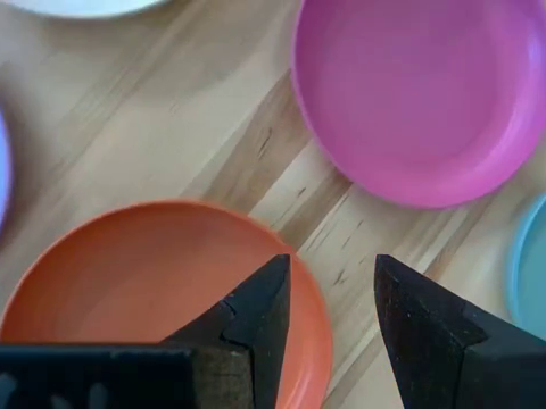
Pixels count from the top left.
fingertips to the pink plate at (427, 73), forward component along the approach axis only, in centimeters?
about 19.8 centimeters
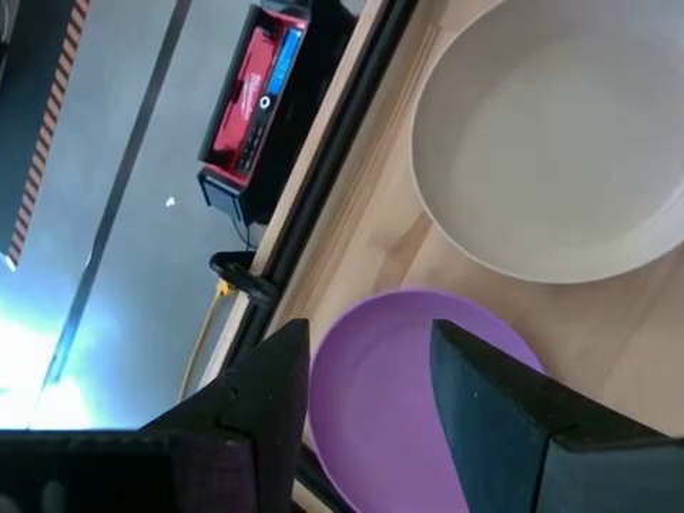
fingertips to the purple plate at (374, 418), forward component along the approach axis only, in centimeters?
about 22.1 centimeters
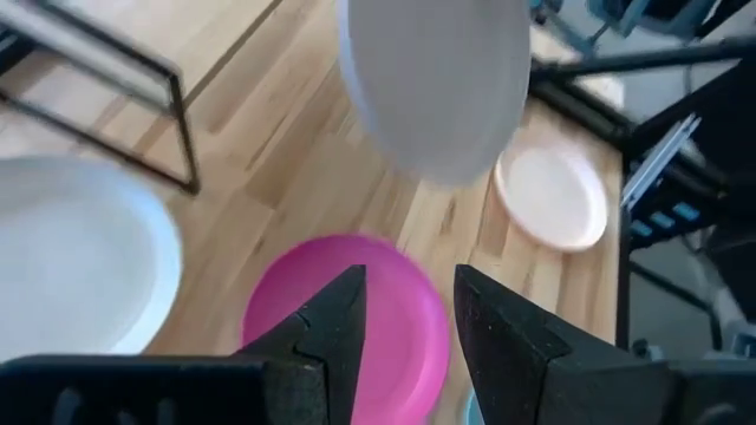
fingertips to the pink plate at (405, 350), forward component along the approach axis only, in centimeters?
about 21.8 centimeters
